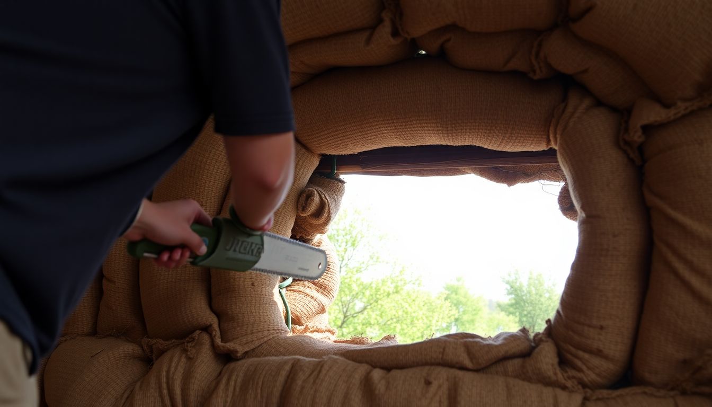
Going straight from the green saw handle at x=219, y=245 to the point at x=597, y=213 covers 2.6 feet.
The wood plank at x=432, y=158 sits 7.4 feet from the camera.
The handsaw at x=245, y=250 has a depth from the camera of 5.0 feet.
